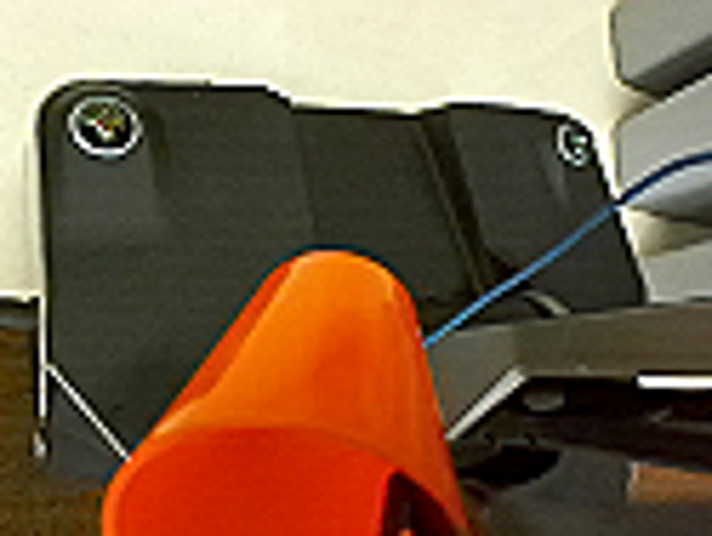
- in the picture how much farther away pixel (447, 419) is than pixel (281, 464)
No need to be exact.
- about 19 centimeters
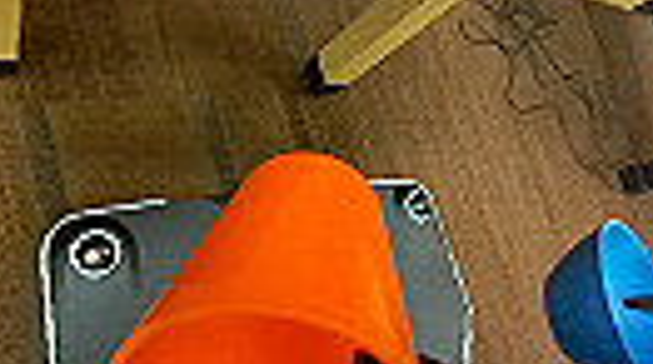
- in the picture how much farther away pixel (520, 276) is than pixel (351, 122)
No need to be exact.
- about 24 centimeters
